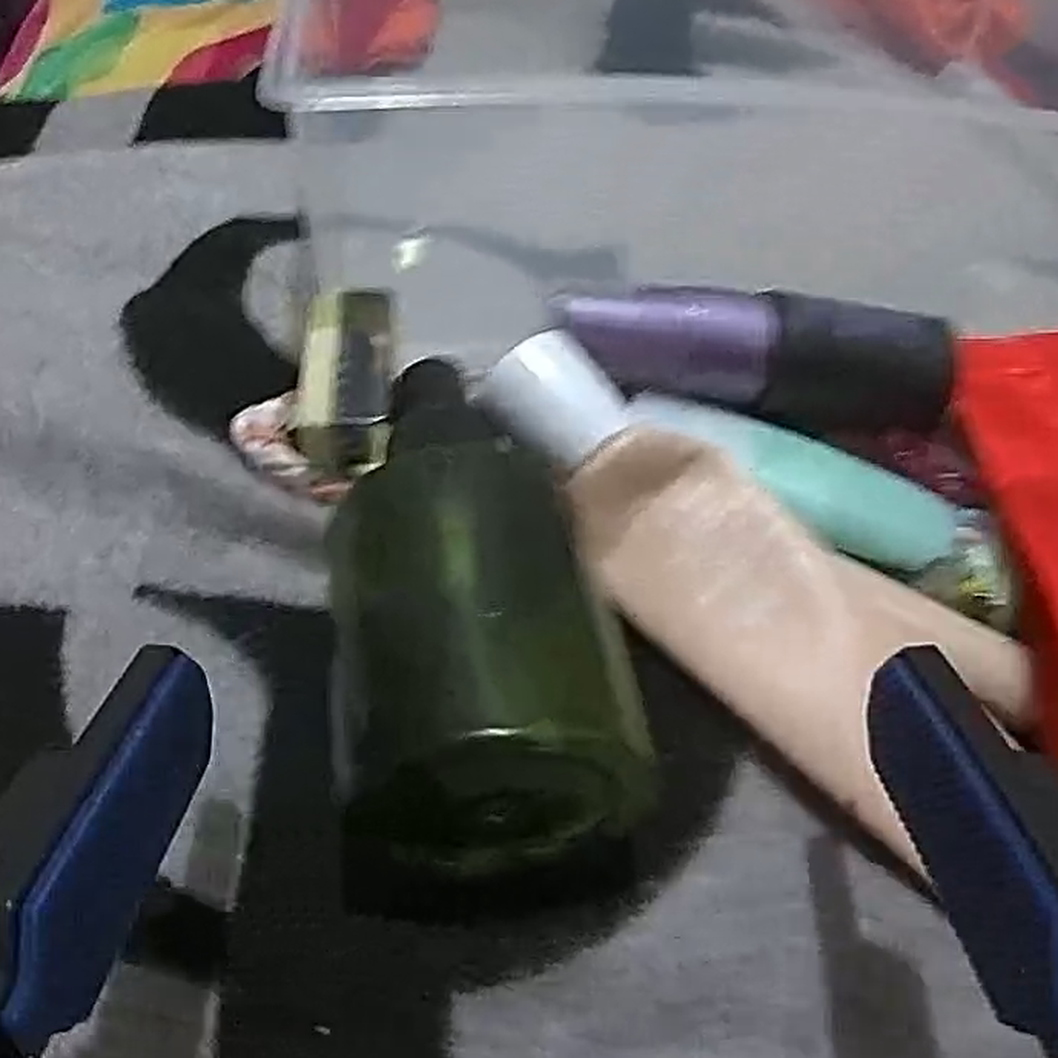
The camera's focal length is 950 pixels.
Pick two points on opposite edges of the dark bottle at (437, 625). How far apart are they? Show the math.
Real size: about 3.5 cm
Edge pixels: (337, 652), (590, 586)
Size in pixels = sqrt((590 - 337)^2 + (652 - 586)^2) = 261 px
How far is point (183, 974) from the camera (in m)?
0.108
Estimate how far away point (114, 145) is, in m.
0.279
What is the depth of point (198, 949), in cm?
11.2
